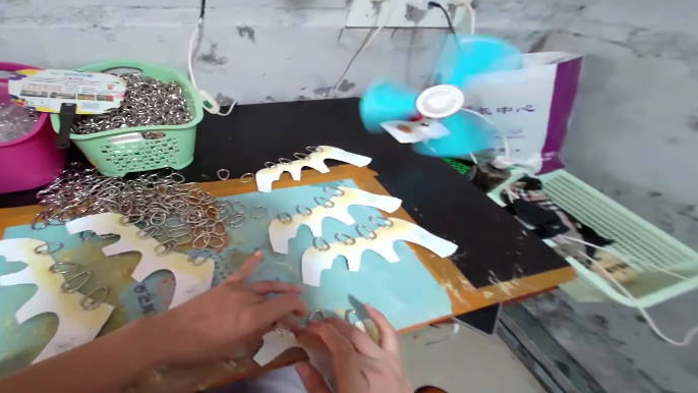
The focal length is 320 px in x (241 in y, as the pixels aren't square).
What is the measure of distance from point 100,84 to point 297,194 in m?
0.385

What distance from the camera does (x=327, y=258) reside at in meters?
0.420

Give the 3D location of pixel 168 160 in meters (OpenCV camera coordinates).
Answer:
(-0.266, -0.071, 0.422)

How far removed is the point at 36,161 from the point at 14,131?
14.0 centimetres

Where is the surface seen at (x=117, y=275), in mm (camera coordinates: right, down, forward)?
(-261, 122, 319)

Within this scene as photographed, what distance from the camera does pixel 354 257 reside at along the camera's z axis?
438mm

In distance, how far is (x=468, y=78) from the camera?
2.504 ft

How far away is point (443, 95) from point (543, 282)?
1.207 feet

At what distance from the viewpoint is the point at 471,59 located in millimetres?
775

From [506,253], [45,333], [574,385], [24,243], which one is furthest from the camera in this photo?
[574,385]

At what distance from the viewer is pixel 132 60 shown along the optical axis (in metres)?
0.449

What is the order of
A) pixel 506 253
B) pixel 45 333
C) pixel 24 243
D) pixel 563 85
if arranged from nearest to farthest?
pixel 45 333 < pixel 24 243 < pixel 506 253 < pixel 563 85

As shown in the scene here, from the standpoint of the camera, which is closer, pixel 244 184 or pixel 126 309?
pixel 126 309

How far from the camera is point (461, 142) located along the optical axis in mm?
764

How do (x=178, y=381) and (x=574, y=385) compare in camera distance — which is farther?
(x=574, y=385)

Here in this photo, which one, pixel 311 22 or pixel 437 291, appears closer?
pixel 437 291

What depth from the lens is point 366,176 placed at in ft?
1.862

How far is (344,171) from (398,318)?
29.4 centimetres

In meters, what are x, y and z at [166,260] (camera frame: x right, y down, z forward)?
(-0.214, 0.102, 0.345)

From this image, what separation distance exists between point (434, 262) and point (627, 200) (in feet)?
2.272

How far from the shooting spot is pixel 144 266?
331mm

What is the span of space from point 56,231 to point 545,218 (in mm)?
750

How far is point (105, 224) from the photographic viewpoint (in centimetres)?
34.1
